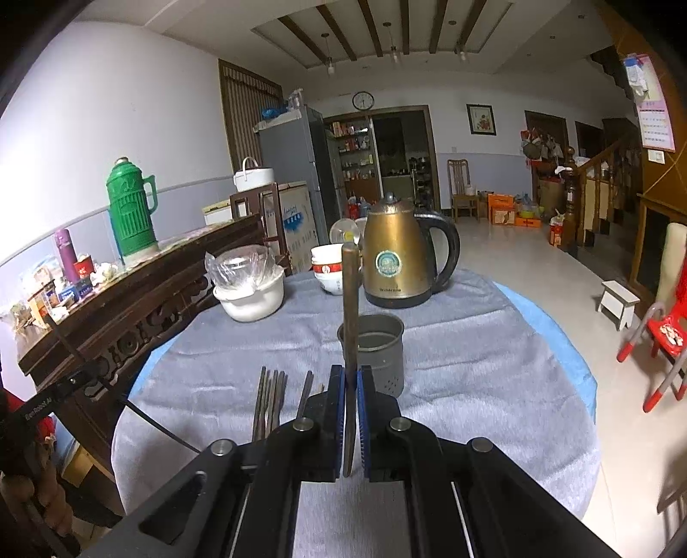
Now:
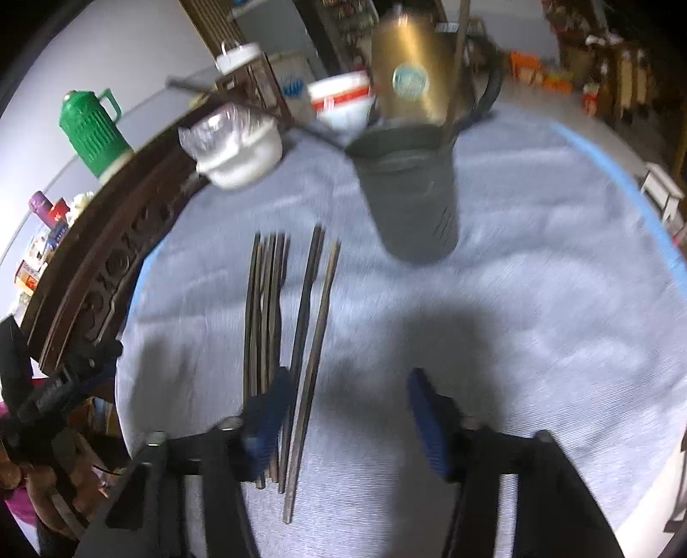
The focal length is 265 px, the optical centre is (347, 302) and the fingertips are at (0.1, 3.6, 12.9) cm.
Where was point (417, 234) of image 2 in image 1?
[376, 386]
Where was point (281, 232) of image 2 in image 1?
[282, 371]
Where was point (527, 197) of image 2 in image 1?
[458, 356]
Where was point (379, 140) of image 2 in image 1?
[362, 324]
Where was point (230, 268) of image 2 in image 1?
[238, 386]
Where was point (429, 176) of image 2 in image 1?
[388, 355]
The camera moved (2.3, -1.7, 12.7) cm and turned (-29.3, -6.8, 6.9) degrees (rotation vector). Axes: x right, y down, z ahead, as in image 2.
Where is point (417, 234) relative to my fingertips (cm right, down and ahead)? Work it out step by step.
In image 1: (376, 386)
Lens distortion: small
Without the rotation = (376, 386) rotated by (29.3, 6.8, -6.9) degrees = (410, 241)
Parallax in x = 410 - 417 = -7 px, too small to triangulate
Depth by eye ≈ 18.7 cm
Right of the camera ≈ 5.2 cm
Down from the camera ≈ -5.1 cm
From the fingertips = (right, down, depth) - fingertips = (5.2, -5.1, 18.7) - (0.1, 3.6, 12.9) = (5.1, -8.7, 5.8) cm
If I closed now, would that point be between the fingertips? no
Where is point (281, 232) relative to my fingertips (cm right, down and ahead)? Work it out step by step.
In image 1: (282, 371)
Lens distortion: small
Without the rotation = (282, 371) rotated by (29.3, 6.8, -6.9) degrees = (316, 238)
Parallax in x = 316 - 281 = 35 px
Pixels from centre = 316 - 347 = -31 px
Depth = (focal length * move right - pixels from centre * move ahead) / parallax = (265 * 2.3 - (-31) * 12.7) / 35 = (609.5 - (-393.7)) / 35 = 1003.2 / 35 = 28.7 cm
Right of the camera ≈ -7.4 cm
Down from the camera ≈ -7.9 cm
From the fingertips = (right, down, depth) - fingertips = (-7.4, -7.9, 28.7) - (0.1, 3.6, 12.9) = (-7.5, -11.5, 15.8) cm
If I closed now, would that point be between the fingertips? no
